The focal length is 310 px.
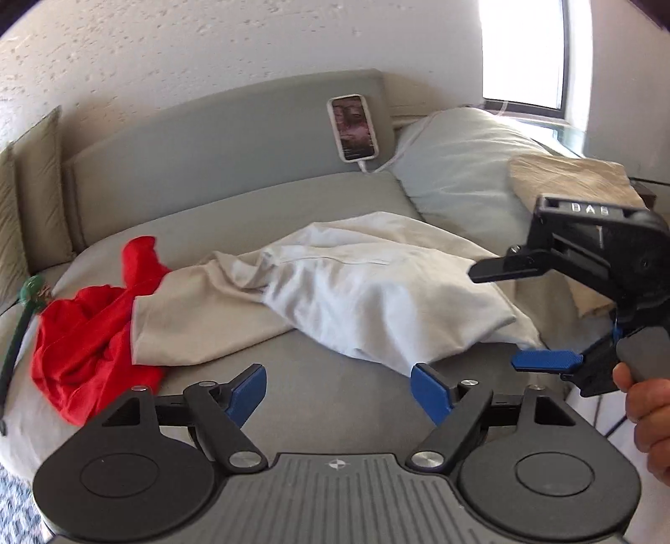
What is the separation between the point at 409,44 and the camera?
0.62 meters

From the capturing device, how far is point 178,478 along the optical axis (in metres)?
0.05

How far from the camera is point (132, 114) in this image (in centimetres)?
62.8

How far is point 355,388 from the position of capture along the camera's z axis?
0.776 ft

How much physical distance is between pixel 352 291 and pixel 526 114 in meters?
1.12

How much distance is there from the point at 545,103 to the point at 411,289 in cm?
124.2

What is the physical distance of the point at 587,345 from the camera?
0.24 metres

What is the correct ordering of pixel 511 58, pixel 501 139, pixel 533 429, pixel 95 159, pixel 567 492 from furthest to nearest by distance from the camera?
pixel 511 58 → pixel 95 159 → pixel 501 139 → pixel 533 429 → pixel 567 492

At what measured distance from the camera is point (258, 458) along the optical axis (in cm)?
6.1

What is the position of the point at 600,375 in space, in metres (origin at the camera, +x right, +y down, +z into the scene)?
(0.174, 0.055, 0.147)

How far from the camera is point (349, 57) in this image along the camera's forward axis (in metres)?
0.64

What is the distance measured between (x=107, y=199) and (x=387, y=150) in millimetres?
729

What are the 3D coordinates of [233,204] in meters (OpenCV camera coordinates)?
(-0.217, -0.185, 0.600)

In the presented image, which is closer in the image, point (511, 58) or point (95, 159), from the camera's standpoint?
point (95, 159)

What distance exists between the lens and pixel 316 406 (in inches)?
9.00

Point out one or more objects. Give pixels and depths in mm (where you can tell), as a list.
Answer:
- wide grey daybed [327, 402]: 230 mm
- rough white plaster wall [210, 46]: 560 mm
- bright window [524, 55]
- charging phone [354, 128]: 621 mm

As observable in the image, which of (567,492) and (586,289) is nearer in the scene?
(567,492)

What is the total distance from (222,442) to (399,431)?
17.3 centimetres
